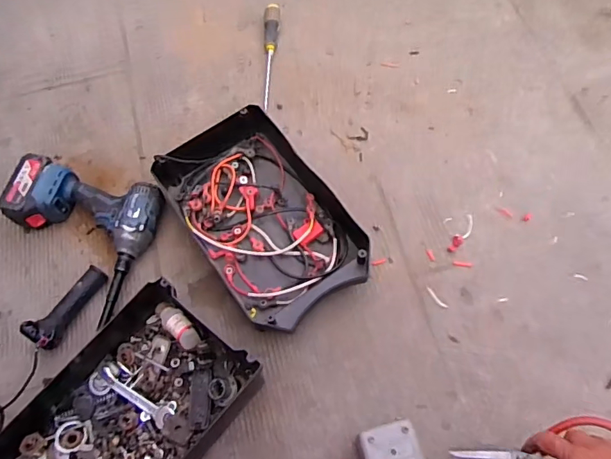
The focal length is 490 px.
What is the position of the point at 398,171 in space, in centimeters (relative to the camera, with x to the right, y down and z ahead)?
(16.0, -9.8, 83.9)

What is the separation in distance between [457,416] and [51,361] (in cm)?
59.0

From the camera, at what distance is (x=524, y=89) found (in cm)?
90.4

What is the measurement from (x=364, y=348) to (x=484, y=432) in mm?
196

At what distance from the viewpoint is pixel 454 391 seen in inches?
27.23

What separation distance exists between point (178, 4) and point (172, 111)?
10.46 inches

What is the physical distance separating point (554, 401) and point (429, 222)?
0.31 meters

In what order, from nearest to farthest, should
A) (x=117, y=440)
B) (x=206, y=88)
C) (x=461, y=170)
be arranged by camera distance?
(x=117, y=440)
(x=461, y=170)
(x=206, y=88)

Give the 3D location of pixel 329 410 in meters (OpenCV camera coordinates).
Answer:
(0.034, 0.255, 0.687)

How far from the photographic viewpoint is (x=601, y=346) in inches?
27.69

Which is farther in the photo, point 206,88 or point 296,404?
point 206,88

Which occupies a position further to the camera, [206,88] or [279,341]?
[206,88]

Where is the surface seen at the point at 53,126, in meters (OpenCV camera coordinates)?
(-0.464, -0.188, 0.903)

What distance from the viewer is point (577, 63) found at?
36.26 inches

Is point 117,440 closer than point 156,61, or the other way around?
point 117,440

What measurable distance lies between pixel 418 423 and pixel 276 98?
1.989ft

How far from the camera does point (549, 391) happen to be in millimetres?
684

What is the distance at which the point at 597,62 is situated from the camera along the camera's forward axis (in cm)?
91.8

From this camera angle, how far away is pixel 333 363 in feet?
2.33

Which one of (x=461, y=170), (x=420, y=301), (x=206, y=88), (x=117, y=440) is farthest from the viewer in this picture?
(x=206, y=88)

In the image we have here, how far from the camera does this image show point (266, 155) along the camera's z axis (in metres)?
0.85

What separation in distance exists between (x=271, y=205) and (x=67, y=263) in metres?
0.34

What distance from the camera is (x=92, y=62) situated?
96.0 centimetres
